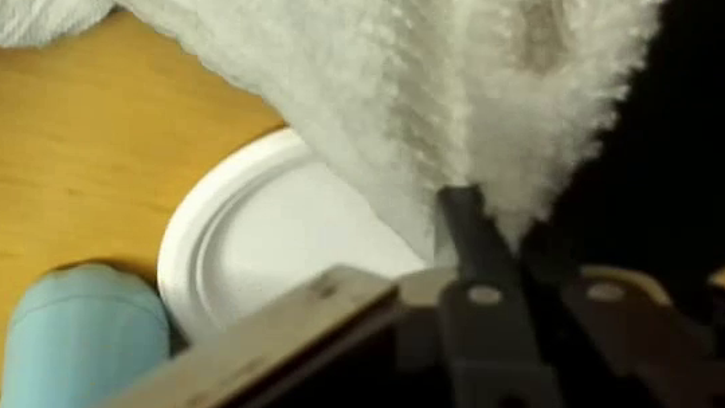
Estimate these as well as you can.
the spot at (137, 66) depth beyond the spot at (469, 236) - 8.7 inches.
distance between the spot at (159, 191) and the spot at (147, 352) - 2.7 inches.
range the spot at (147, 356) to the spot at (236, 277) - 2.2 inches.
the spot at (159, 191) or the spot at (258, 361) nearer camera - The spot at (258, 361).
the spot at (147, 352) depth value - 16.3 inches.
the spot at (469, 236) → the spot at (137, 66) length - 9.9 inches.
